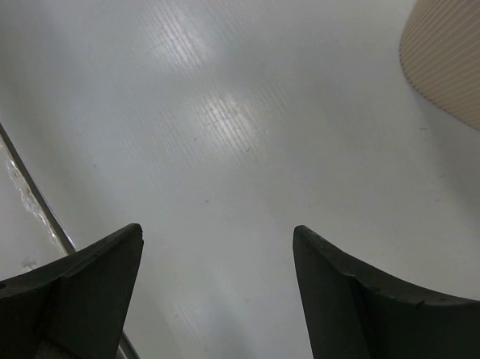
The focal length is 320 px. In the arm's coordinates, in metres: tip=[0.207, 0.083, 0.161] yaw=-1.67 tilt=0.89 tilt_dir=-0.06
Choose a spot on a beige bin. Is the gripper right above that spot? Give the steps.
Beige bin: at (440, 48)
Where the gripper would land: (230, 215)
Offset right in the image ≈ 0.158 m
Offset up in the image ≈ 0.127 m
Image right, in the arm's axes = (cos(yaw), sin(yaw)) = (cos(-1.67), sin(-1.67)) = (-0.099, -0.995)
Image up, in the arm's axes = (-sin(yaw), cos(yaw)) = (0.995, -0.099)
Move = offset right × image right + offset up × image up = 0.158 × (-0.099, -0.995) + 0.127 × (0.995, -0.099) = (0.111, -0.170) m
New position = tip + move = (0.207, 0.083) + (0.111, -0.170) = (0.318, -0.087) m
Length of the move = √(0.111² + (-0.170)²) = 0.203 m
Lined up (within 0.02 m)? 0.203 ≥ 0.02, so no
